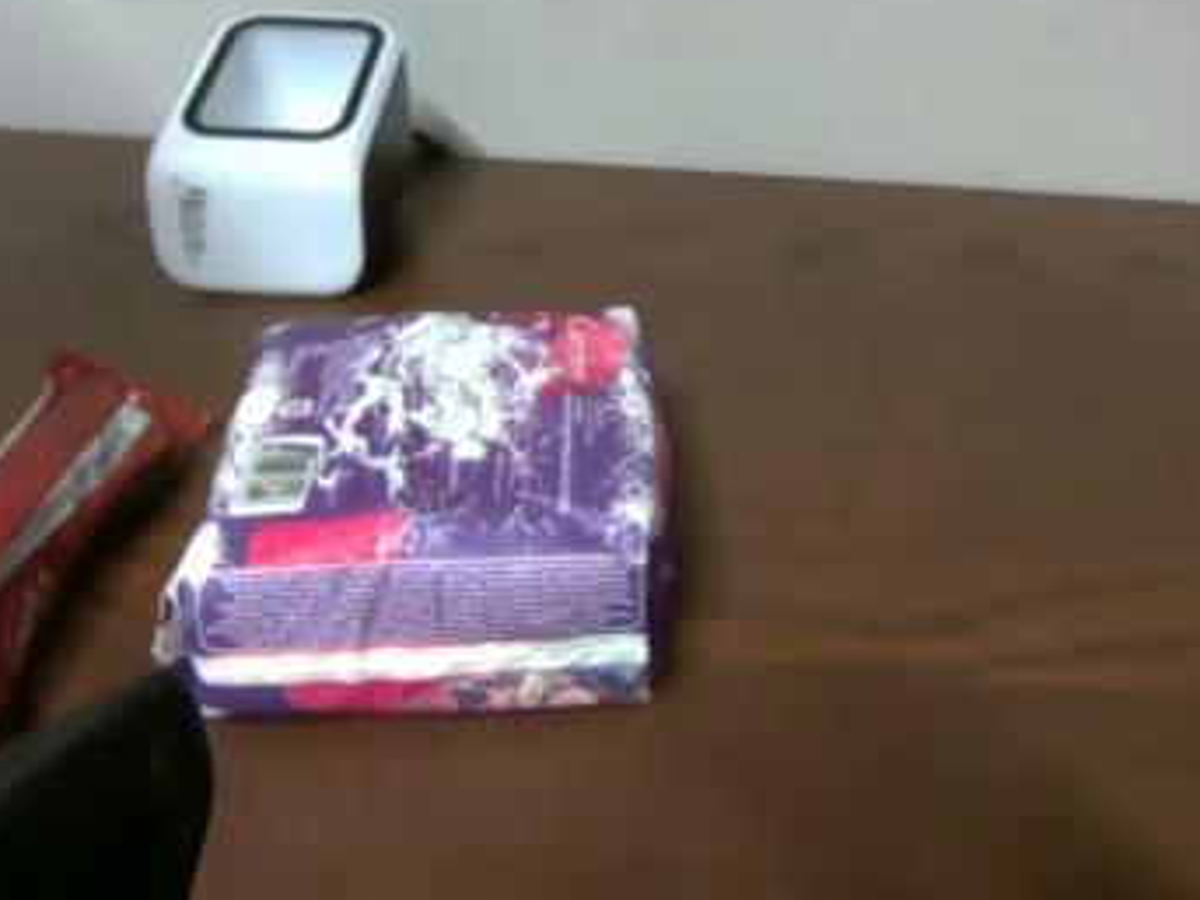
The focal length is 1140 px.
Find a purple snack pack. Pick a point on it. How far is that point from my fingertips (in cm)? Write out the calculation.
Where the fingertips would meet: pixel (753, 766), depth ≈ 9.5 cm
Purple snack pack: pixel (428, 558), depth ≈ 27.0 cm
Ahead = object depth − fingertip depth = 27.0 − 9.5 = 17.5 cm
Right of the fingertips ≈ -7.8 cm
Down from the fingertips ≈ 1.5 cm
Total distance = √(ahead² + right² + down²) = √(17.5² + (-7.8)² + 1.5²) = 19.2 cm
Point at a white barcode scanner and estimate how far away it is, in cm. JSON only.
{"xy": [281, 148], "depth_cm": 45.4}
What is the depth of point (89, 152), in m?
0.595
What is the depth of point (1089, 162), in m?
0.598
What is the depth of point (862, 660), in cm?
31.9
